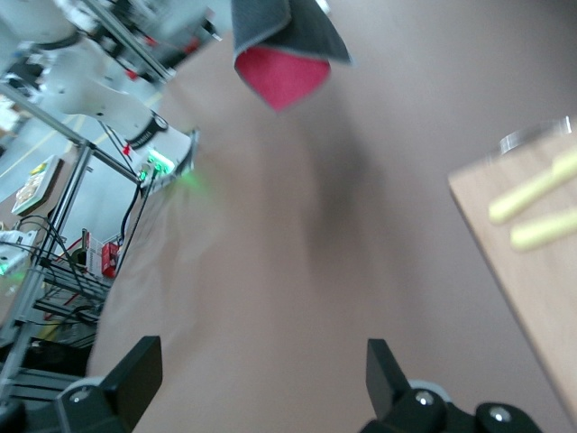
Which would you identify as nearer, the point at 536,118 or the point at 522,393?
the point at 522,393

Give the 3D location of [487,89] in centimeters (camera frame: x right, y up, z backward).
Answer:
(33.8, 22.0, -59.5)

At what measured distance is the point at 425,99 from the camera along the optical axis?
2.160ft

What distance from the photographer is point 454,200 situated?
51.8 cm

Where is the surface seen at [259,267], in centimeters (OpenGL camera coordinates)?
(-6.0, -9.4, -66.4)

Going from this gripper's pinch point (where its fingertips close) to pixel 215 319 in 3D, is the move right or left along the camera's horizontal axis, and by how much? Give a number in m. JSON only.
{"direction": "left", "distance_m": 0.130}

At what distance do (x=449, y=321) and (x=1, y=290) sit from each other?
1454 millimetres

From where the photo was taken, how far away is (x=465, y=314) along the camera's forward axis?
438mm

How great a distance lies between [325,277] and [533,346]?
288 mm

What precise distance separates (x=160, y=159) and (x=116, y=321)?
0.464 meters

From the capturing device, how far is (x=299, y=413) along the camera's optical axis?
0.484 metres

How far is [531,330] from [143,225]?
0.917 m

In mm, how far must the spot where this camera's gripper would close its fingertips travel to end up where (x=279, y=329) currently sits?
424

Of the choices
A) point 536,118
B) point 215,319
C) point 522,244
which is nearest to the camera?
point 522,244

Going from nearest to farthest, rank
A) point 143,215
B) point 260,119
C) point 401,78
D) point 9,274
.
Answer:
point 401,78
point 260,119
point 143,215
point 9,274

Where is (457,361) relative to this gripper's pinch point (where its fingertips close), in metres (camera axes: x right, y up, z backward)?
(0.212, -0.113, -0.253)

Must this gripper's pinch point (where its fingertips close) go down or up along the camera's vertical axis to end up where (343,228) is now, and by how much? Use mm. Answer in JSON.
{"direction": "up", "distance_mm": 41}

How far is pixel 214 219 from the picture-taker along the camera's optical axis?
0.819 metres

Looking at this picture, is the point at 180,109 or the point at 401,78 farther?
the point at 180,109

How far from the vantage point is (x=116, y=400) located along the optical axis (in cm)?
11.2

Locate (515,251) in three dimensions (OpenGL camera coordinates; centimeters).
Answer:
(28.0, -4.2, -43.2)

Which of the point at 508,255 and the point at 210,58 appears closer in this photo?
the point at 508,255

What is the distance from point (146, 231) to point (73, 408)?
927 mm

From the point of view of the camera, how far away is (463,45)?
2.224 feet

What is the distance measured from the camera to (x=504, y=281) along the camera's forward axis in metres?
0.424

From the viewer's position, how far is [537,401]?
362 millimetres

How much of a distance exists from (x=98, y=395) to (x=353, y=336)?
1.429 feet
